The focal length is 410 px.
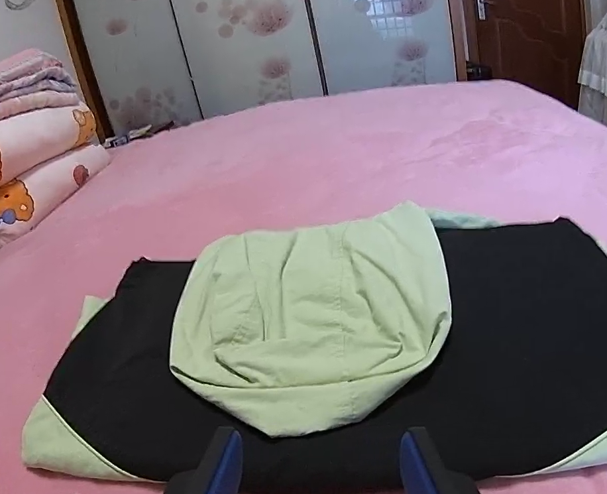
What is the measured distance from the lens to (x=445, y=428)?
229 mm

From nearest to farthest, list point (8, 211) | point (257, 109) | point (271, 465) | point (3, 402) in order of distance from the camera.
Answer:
point (271, 465)
point (3, 402)
point (8, 211)
point (257, 109)

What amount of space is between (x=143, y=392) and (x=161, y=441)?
6.2 cm

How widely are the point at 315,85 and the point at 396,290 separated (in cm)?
197.8

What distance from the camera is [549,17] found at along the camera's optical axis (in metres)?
2.118

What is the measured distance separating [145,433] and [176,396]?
42 millimetres

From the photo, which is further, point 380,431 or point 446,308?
point 446,308

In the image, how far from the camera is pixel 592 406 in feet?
0.678

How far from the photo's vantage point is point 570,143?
0.662m

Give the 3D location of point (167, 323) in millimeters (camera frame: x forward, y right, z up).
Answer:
(391, -139, -74)

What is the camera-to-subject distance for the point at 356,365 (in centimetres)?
28.8

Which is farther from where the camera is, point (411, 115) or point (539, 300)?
point (411, 115)

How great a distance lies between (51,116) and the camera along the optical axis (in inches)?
43.96

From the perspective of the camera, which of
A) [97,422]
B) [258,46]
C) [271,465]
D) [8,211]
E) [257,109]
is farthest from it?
[258,46]

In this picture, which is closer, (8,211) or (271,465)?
(271,465)

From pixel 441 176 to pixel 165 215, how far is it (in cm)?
48.5

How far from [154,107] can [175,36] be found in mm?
457

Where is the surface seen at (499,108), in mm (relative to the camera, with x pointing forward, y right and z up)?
(955, 509, 395)

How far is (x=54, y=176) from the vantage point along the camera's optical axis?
112.3 centimetres

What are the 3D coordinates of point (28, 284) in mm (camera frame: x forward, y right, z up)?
(640, -522, -42)

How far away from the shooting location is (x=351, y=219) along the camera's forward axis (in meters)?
0.531

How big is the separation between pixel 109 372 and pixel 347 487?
25.8 centimetres

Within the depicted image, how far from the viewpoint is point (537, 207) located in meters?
0.470
